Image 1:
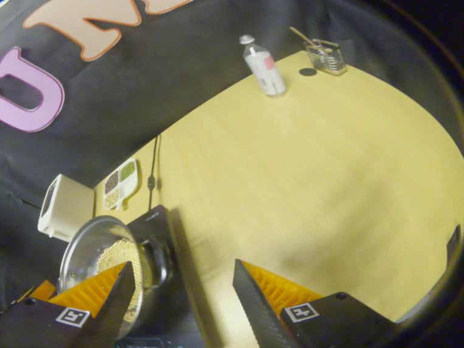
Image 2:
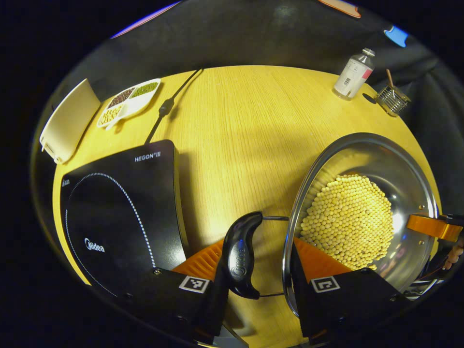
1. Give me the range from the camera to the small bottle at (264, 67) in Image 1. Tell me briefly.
I'd estimate 38.6 cm.
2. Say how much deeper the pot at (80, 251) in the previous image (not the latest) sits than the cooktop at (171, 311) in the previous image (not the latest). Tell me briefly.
By about 6.5 cm.
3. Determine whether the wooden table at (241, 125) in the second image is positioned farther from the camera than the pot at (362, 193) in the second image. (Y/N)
Y
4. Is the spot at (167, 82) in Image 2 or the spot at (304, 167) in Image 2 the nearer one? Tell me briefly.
The nearer one is the spot at (304, 167) in Image 2.
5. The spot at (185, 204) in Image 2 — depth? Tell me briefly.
18.2 cm, roughly.
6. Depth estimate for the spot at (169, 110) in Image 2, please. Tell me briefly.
22.6 cm from the camera.
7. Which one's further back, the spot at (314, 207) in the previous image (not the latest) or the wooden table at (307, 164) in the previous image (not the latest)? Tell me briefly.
The wooden table at (307, 164) in the previous image (not the latest) is the farther one.
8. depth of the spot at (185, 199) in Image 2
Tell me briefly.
Estimated at 18.5 cm.
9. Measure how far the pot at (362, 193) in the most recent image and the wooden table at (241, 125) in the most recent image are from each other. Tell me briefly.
Just about 21.1 cm.
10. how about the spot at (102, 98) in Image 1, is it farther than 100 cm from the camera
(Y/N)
N
